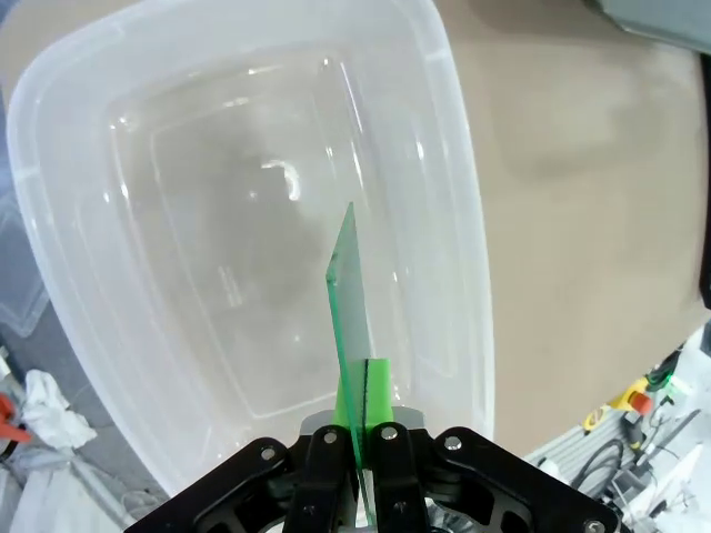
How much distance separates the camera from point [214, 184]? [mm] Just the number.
257
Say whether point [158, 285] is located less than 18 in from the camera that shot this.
yep
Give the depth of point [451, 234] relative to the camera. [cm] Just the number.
22.6
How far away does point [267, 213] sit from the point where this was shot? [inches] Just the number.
10.8
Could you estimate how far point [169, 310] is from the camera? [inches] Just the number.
10.7
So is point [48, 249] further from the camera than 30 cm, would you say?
nope
